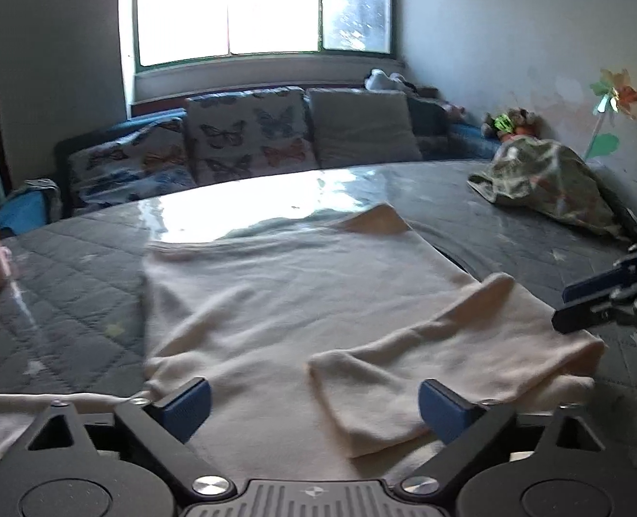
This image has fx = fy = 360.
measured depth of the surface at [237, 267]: 13.2 in.
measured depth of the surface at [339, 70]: 100.8 in.
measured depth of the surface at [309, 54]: 96.6 in.
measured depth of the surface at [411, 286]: 12.1 in.
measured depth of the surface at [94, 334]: 9.8 in.
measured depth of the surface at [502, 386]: 7.6 in.
